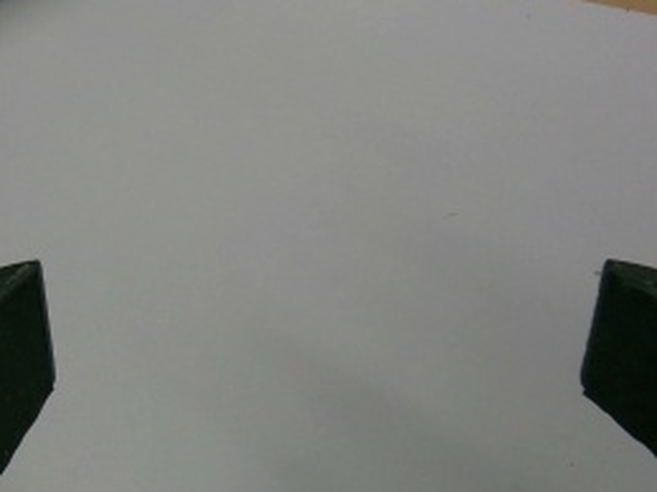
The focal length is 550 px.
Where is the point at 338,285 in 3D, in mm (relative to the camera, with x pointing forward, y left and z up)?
(227, -4, -16)

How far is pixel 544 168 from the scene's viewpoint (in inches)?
10.69

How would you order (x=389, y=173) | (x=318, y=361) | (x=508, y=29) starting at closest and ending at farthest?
(x=318, y=361) < (x=389, y=173) < (x=508, y=29)

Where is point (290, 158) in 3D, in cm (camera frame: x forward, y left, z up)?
(27.9, 2.0, 4.4)

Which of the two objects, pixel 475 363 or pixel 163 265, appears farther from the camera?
pixel 163 265

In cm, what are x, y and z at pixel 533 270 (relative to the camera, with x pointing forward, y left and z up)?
(23.2, -8.1, -1.0)

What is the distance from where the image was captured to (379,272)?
0.231 m

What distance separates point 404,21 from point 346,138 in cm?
12.6

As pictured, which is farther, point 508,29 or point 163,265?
point 508,29

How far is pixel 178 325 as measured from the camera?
0.214 metres

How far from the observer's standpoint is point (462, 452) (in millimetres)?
182

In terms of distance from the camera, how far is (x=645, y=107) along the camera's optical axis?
301 millimetres

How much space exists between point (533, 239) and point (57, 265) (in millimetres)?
207

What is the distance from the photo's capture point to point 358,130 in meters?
0.293

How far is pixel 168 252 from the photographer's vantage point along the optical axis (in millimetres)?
239

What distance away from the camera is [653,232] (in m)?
0.245

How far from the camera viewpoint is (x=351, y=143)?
0.286 metres

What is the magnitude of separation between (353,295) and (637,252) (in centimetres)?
11.7

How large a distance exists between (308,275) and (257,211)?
0.147ft

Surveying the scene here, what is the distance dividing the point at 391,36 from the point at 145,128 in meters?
0.166

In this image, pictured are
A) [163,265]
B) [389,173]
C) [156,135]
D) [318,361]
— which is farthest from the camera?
[156,135]

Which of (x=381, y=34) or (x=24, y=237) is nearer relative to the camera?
(x=24, y=237)

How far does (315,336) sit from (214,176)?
106mm
